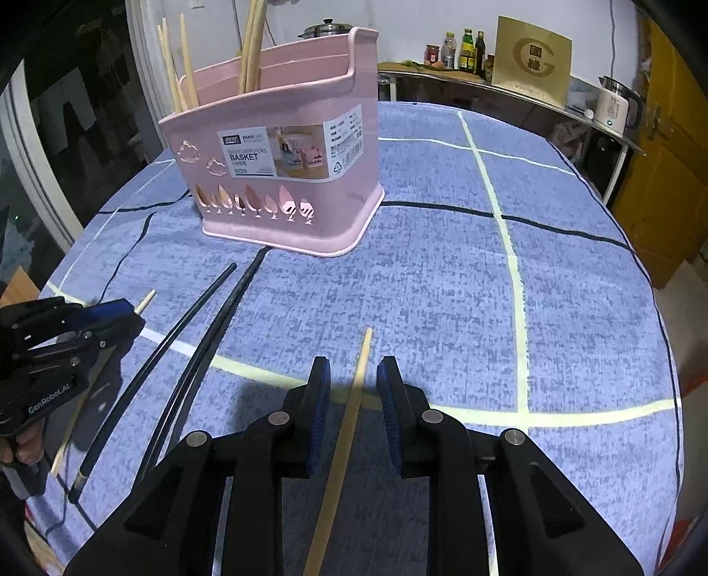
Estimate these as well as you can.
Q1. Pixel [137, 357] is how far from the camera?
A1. 0.138 metres

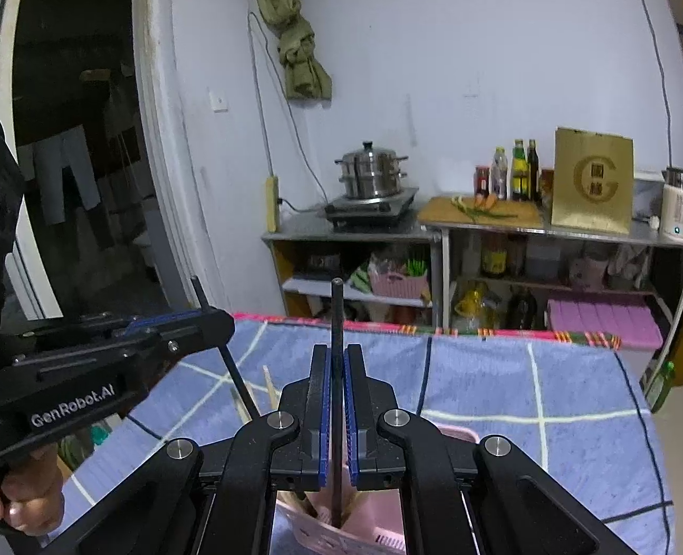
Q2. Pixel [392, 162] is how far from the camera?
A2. 1.215 metres

